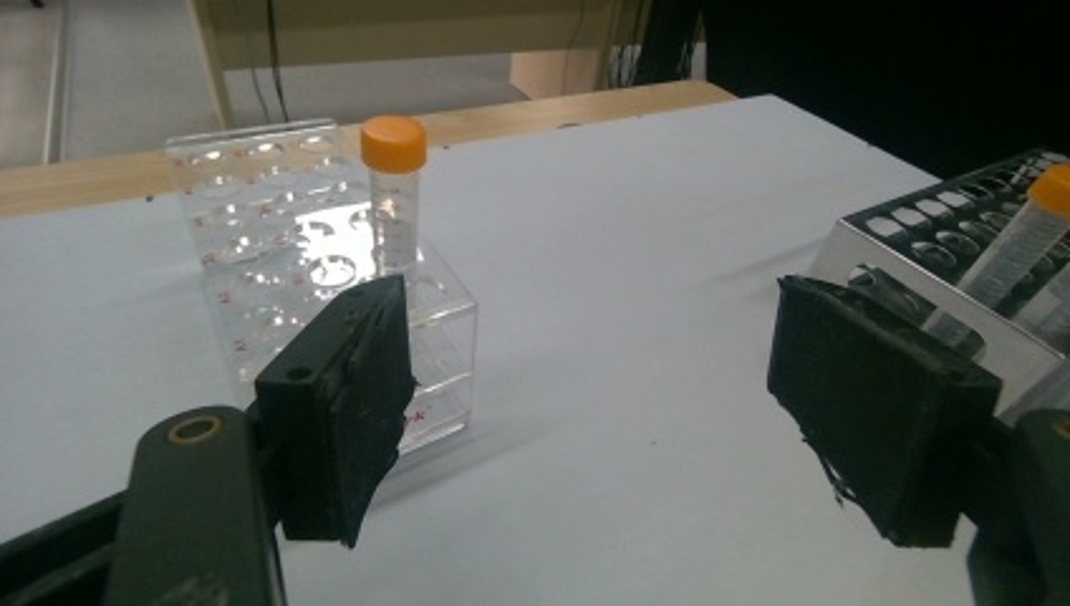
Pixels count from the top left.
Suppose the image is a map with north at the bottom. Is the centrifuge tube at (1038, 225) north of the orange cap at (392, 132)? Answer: yes
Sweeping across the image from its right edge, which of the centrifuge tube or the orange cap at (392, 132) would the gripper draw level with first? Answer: the centrifuge tube
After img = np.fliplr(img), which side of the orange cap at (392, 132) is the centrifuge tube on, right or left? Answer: left
